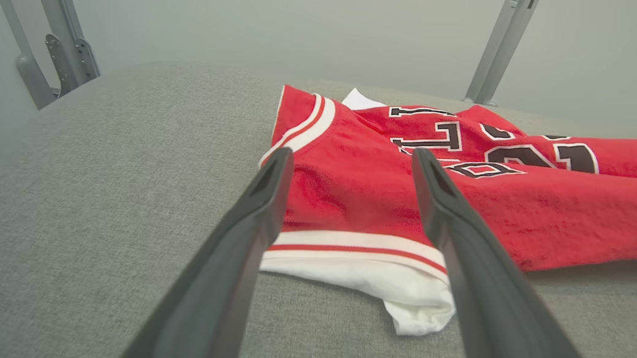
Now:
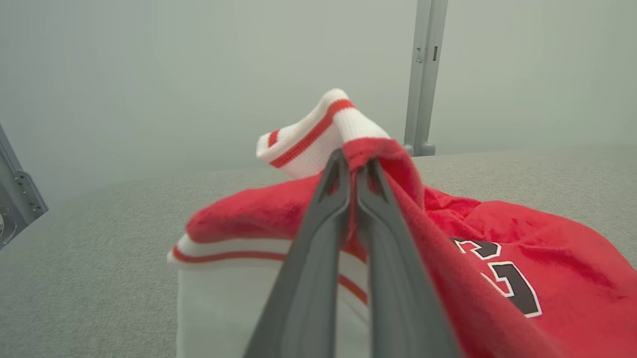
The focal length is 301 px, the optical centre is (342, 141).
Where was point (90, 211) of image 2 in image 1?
[152, 78]
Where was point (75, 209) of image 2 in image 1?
[137, 74]
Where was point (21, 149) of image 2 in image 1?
[84, 17]
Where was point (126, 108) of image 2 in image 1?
out of view
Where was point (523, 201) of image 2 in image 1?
hidden
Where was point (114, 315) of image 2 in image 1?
[174, 174]
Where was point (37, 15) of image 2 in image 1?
out of view
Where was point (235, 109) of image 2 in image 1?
[300, 17]
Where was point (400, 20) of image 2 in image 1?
out of view
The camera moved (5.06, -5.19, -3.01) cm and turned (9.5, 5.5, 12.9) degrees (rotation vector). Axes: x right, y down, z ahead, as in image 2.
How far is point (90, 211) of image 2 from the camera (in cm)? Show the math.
In image 1: (152, 78)
Lens distortion: too large to triangulate
Estimated depth ≈ 38.1 cm
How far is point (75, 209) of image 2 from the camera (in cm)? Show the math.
In image 1: (137, 74)
Lens distortion: too large to triangulate
Estimated depth ≈ 39.1 cm
